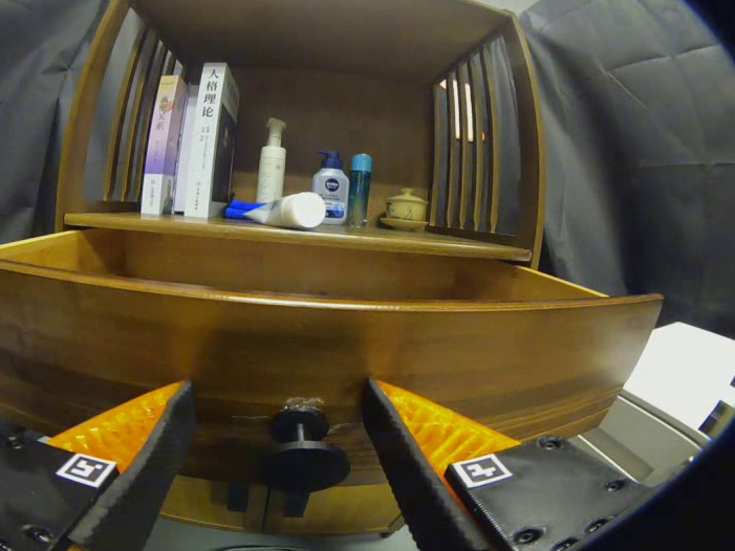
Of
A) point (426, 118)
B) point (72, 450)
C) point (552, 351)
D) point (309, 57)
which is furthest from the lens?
point (426, 118)

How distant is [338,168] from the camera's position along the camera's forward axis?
0.54 metres

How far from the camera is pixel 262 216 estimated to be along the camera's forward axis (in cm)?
38.2

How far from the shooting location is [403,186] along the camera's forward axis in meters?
0.67

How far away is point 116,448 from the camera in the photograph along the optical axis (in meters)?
0.07

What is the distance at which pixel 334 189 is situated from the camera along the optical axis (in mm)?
542

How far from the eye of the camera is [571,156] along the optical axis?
1.08 metres

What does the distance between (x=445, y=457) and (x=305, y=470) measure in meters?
0.06

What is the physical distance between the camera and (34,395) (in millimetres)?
109

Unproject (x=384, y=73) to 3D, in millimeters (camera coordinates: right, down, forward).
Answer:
(61, -470, 595)

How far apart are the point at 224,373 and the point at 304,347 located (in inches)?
1.46

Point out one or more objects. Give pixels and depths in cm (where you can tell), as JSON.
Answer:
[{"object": "saucer", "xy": [402, 225]}, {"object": "wooden drawer", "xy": [280, 353], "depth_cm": 13.6}, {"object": "dark round knob", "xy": [301, 453], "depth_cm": 10.9}, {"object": "slim turquoise bottle", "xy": [361, 190], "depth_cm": 56.5}, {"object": "white tube", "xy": [284, 211], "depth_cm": 33.1}, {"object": "pale pump bottle", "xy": [273, 161], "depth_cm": 51.5}]

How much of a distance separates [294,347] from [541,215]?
1.168 feet

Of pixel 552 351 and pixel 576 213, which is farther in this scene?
pixel 576 213

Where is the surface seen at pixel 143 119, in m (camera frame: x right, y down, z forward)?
(-0.326, -0.272, 0.384)

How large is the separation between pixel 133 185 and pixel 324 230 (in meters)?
0.32

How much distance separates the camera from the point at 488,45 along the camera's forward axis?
1.365 ft

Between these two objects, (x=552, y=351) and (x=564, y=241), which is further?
(x=564, y=241)
